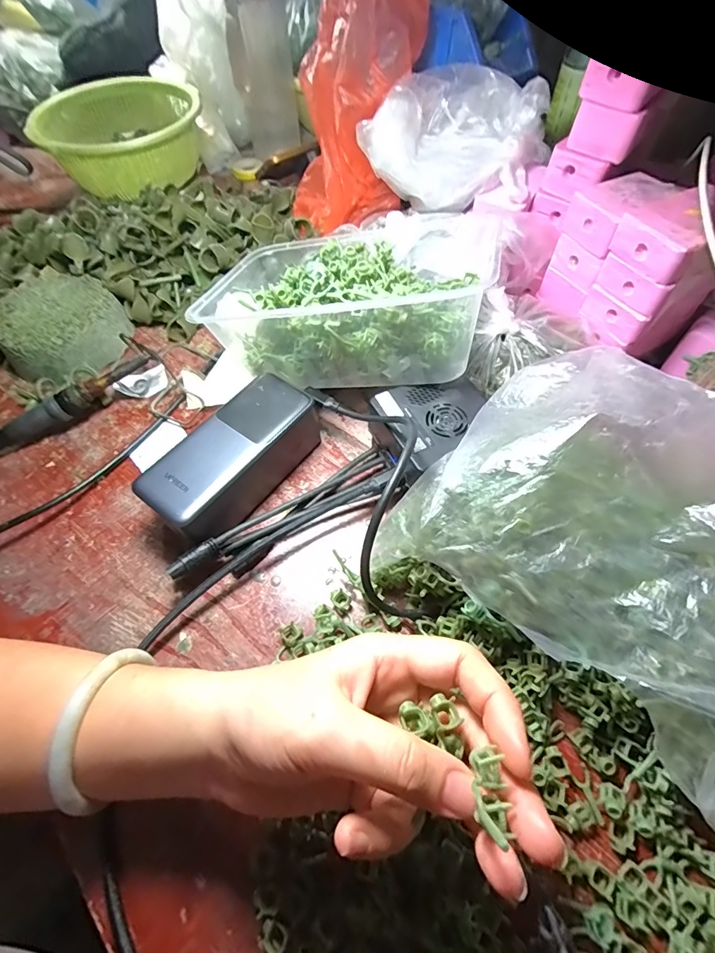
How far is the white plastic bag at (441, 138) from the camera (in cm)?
37.3
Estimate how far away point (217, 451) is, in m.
0.283
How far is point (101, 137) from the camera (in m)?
0.515
